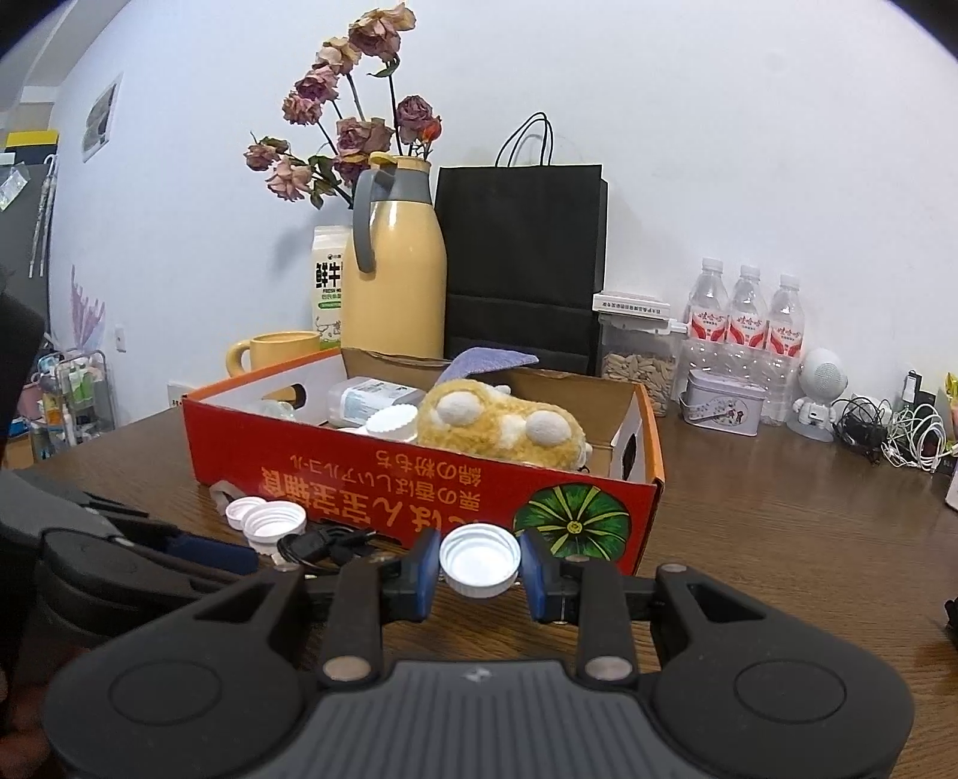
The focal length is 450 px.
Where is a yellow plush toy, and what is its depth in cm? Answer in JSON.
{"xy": [464, 414], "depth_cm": 24.7}
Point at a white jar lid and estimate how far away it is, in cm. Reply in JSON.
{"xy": [240, 507], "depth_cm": 26.4}
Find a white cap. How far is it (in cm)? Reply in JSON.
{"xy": [480, 555], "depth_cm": 12.7}
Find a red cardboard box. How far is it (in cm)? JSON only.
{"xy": [390, 488], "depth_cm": 24.0}
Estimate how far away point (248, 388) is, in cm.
34.7
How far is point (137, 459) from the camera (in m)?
0.33
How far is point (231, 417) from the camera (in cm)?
26.2
